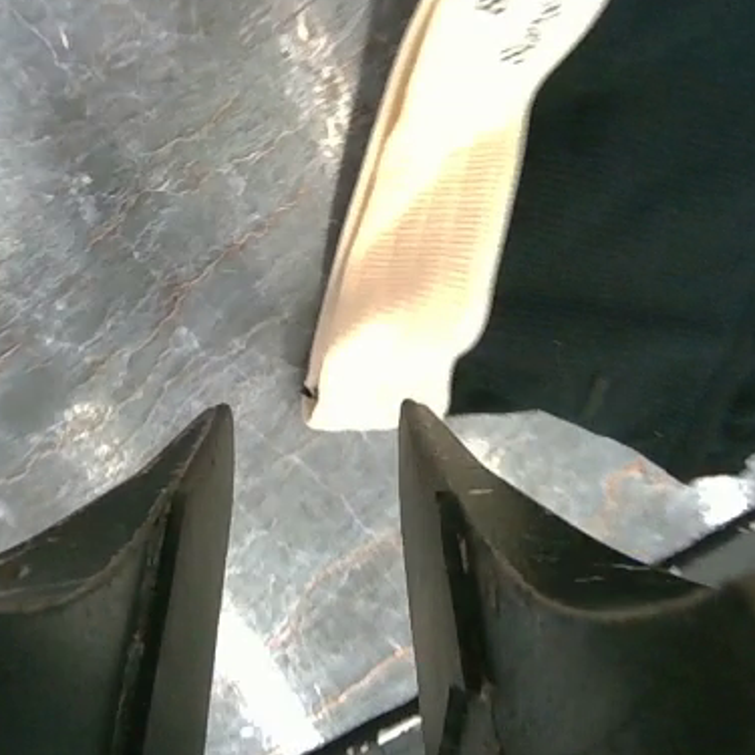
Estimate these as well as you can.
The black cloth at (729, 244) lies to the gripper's right.
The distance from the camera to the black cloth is 20.6 centimetres.
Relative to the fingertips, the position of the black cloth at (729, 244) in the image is higher.
